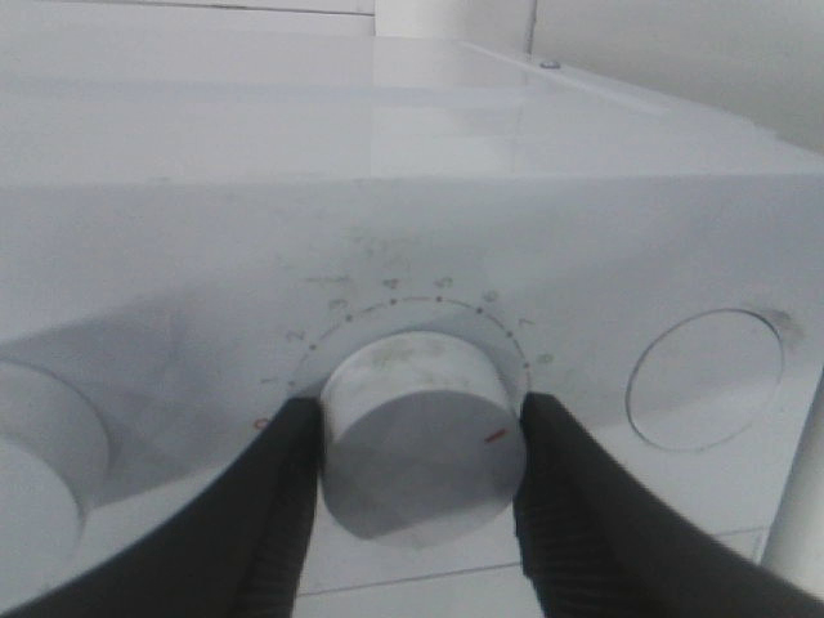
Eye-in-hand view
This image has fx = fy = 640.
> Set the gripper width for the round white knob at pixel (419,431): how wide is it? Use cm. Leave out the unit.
3
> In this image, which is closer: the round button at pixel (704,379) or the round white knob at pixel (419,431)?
round white knob
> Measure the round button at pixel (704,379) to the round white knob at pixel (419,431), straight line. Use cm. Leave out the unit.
7
